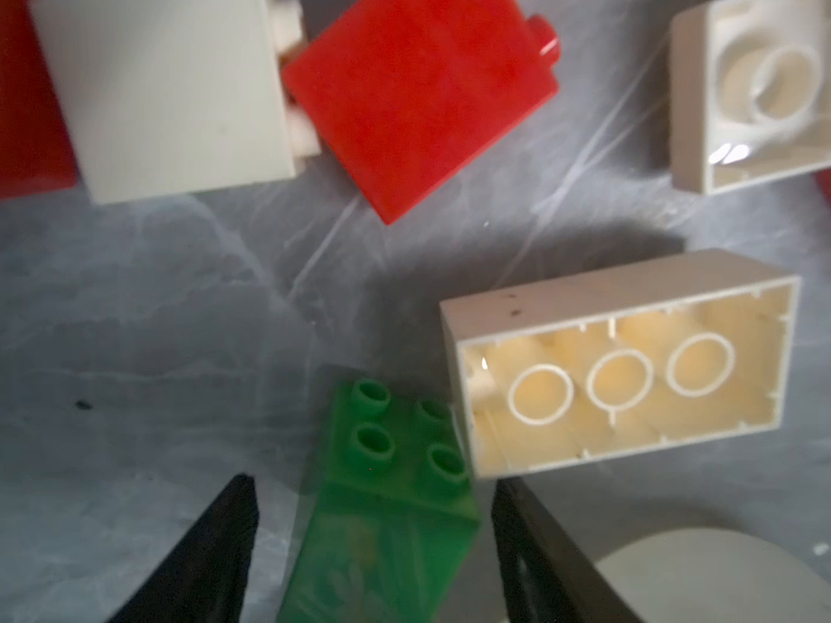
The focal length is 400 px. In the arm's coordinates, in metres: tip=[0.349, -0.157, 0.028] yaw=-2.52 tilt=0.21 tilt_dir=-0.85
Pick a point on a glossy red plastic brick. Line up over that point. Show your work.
Glossy red plastic brick: at (427, 70)
Spot straight below the gripper: (379, 499)
Error right in the picture ≈ 0.008 m
Error up in the picture ≈ 0.087 m
Picture right, in the arm's axes = (cos(yaw), sin(yaw)) = (cos(-2.52), sin(-2.52)) = (-0.813, -0.582)
Picture up, in the arm's axes = (-sin(yaw), cos(yaw)) = (0.582, -0.813)
Move = error right × picture right + error up × picture up = 0.008 × (-0.813, -0.582) + 0.087 × (0.582, -0.813) = (0.044, -0.075) m
Goal = tip + move = (0.349, -0.157) + (0.044, -0.075) = (0.393, -0.232) m
Distance to move = √(0.044² + (-0.075)²) = 0.087 m
Lined up already (within 0.02 m)? 0.087 ≥ 0.02, so no
